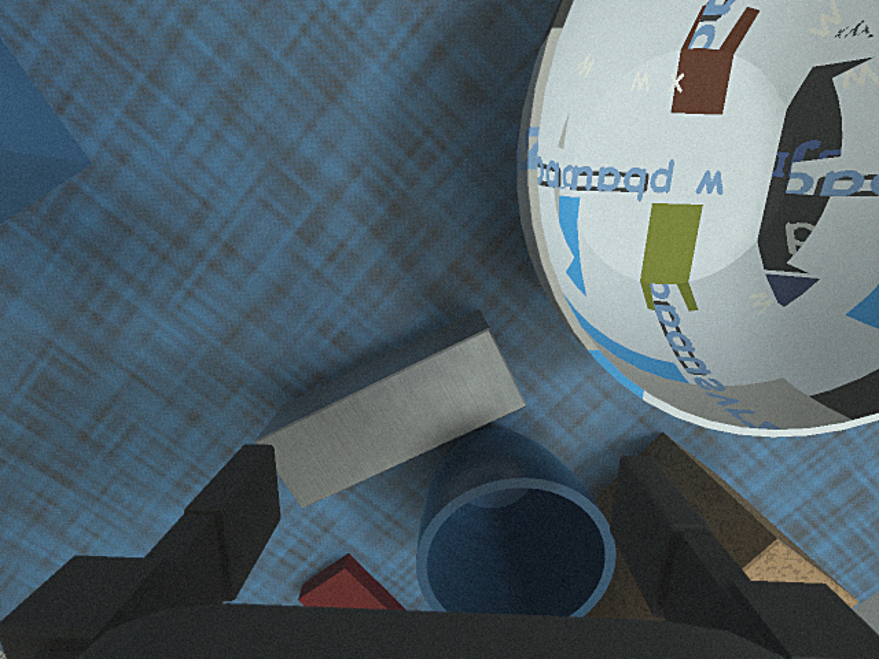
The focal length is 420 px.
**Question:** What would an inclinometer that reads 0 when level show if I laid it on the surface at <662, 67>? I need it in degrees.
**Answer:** ~0 degrees

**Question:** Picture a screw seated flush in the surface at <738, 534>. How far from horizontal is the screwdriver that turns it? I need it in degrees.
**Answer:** ~0 degrees

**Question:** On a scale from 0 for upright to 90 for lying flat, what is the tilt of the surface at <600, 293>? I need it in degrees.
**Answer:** ~39 degrees

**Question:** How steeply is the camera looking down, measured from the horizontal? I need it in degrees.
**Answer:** ~75 degrees

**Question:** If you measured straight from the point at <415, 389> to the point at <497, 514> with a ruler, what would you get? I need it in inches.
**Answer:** ~4 in

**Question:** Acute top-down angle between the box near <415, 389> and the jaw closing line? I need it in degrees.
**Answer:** ~28 degrees

